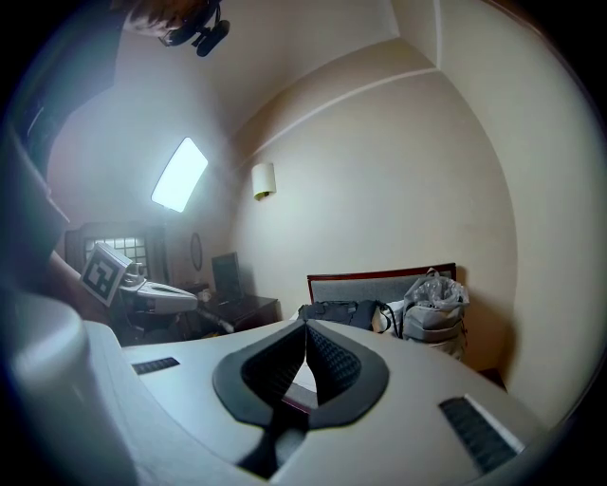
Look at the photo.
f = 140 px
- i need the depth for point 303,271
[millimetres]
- 1081mm.
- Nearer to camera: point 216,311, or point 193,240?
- Point 216,311 is closer to the camera.
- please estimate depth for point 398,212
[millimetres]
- Close to 701mm.
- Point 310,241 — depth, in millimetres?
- Roughly 1034mm from the viewpoint.
